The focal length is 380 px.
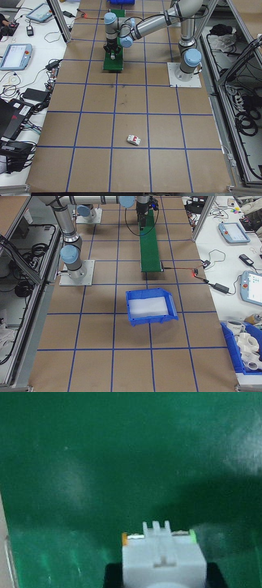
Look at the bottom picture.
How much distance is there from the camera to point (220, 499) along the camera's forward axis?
0.596 feet

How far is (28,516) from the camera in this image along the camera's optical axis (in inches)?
7.32

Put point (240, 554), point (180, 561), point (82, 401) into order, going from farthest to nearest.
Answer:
point (240, 554) → point (82, 401) → point (180, 561)

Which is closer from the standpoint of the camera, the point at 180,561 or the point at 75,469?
the point at 180,561

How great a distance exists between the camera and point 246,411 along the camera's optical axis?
0.551ft

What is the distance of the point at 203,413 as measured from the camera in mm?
169

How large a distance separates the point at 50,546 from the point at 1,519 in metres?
0.089

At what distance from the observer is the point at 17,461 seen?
17.8 cm

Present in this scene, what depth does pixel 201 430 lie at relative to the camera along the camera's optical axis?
17.2 cm

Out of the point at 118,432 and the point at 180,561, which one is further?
the point at 118,432

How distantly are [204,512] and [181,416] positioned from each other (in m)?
0.048

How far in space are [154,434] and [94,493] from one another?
41mm

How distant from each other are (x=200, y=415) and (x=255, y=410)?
0.025 meters

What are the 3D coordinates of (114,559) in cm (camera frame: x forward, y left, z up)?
(19.2, 0.8, -3.4)

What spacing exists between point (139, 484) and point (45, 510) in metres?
0.048

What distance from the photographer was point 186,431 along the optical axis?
0.565ft

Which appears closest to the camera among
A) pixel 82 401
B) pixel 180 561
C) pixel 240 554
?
pixel 180 561

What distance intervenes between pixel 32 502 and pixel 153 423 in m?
0.070

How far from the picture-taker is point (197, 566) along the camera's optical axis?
0.145 m

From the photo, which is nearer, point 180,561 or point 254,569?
point 180,561

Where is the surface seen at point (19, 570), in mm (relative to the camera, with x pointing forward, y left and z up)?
(190, 54, -39)

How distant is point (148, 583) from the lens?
14.6 centimetres

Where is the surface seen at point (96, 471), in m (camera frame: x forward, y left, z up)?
(0.179, 0.017, 0.009)
